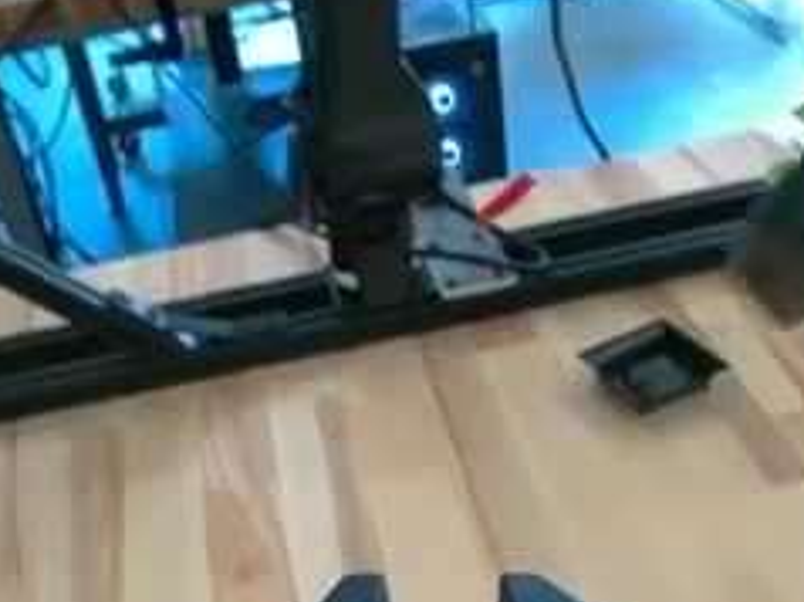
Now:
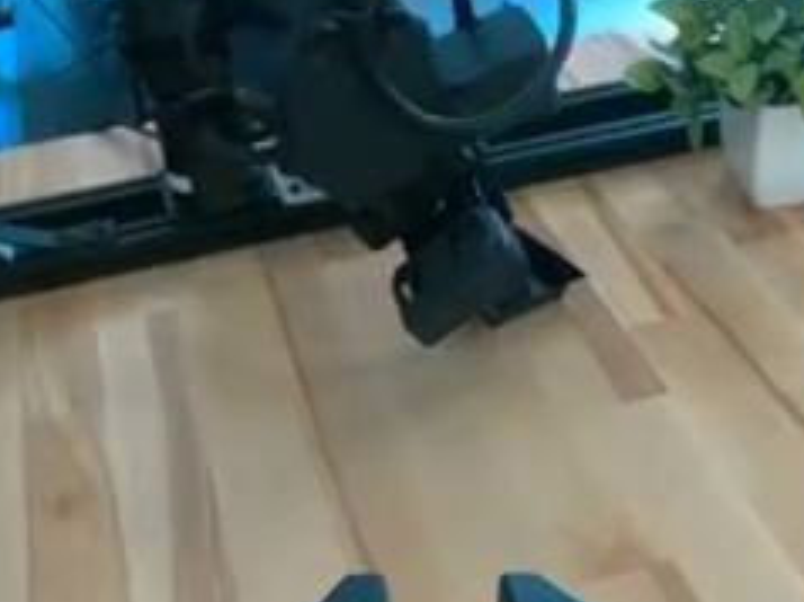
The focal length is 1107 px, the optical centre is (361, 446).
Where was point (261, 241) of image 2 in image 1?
[420, 331]
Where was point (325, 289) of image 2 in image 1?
[482, 376]
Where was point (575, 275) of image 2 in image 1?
[720, 366]
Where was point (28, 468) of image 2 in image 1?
[211, 538]
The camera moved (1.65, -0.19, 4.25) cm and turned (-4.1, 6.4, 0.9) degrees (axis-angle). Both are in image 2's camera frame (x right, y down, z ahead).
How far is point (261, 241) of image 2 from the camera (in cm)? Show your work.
Match in image 1: (420, 331)
Lens distortion: small
Corrected for the turn = (420, 331) rotated by (4.1, -6.4, -0.9) degrees = (294, 250)
Parallax in x = 294 - 261 = 33 px
Pixels from centre = 294 - 361 = -67 px
Depth = (focal length * move right - pixels from centre * move ahead) / parallax = (1107 * 1.65 - (-67) * 4.25) / 33 = (1826.55 - (-284.75)) / 33 = 2111.3 / 33 = 64.0 cm
